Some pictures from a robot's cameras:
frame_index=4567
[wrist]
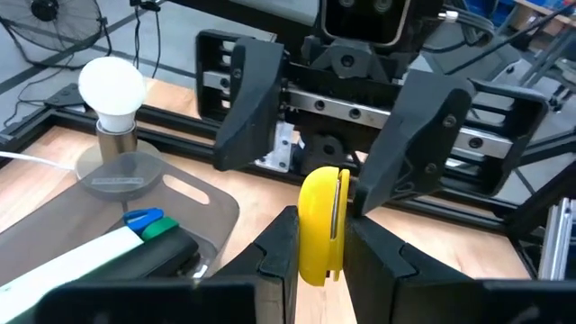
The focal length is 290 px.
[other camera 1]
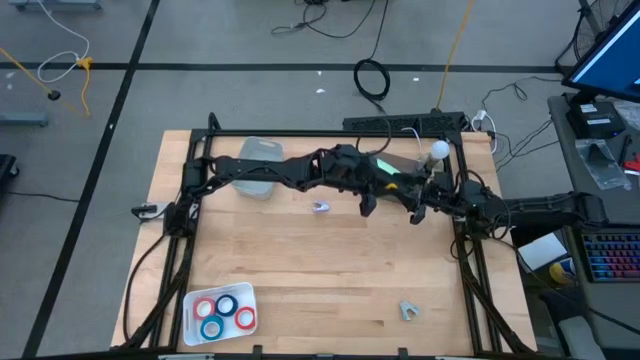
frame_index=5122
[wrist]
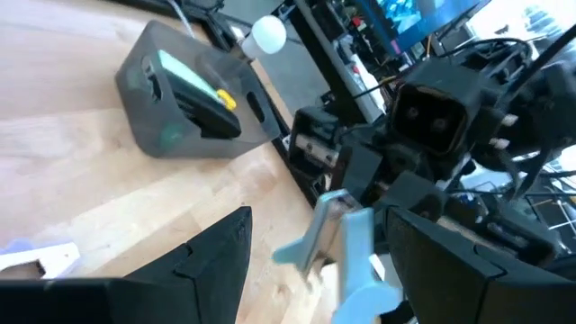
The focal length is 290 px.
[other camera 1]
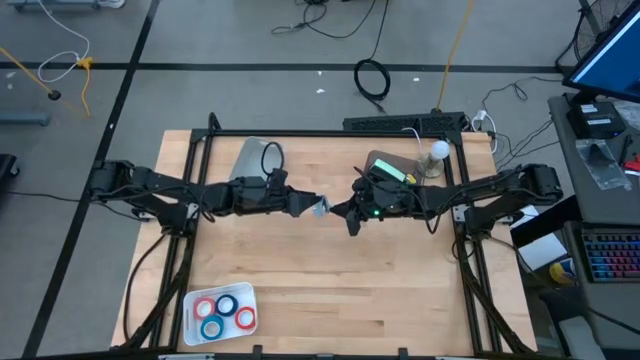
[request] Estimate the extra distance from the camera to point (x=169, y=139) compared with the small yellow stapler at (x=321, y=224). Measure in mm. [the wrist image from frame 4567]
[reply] 321 mm
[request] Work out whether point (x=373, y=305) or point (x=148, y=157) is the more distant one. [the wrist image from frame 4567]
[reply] point (x=148, y=157)
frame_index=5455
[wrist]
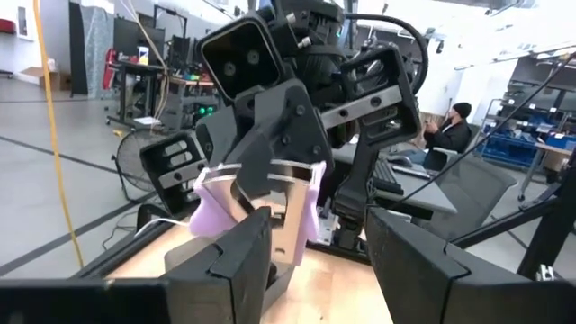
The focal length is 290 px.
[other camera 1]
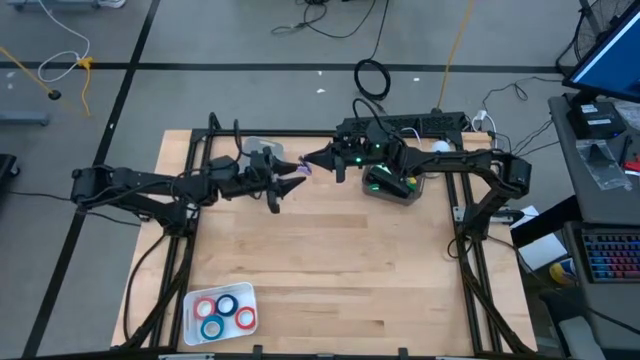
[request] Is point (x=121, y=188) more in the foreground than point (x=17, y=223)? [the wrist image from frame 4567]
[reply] no
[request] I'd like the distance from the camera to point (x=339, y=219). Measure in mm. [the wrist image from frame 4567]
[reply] 94 mm
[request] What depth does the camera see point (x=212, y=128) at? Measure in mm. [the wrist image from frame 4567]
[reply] 450 mm
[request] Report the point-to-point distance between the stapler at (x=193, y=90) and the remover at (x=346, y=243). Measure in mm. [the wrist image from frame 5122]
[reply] 310 mm
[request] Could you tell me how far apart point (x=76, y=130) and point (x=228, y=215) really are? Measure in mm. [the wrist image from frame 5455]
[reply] 4567 mm
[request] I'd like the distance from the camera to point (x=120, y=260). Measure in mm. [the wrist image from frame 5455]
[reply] 468 mm
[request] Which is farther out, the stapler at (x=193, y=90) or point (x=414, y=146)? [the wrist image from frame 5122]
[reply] the stapler at (x=193, y=90)
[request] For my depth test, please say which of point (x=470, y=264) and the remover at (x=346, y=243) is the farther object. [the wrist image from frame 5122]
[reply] the remover at (x=346, y=243)
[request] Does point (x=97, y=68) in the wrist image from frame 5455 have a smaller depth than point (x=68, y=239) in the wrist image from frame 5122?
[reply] no
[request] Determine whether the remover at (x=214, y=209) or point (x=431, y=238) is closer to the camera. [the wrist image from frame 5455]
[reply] point (x=431, y=238)
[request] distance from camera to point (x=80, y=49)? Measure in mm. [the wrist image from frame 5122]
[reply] 320 mm
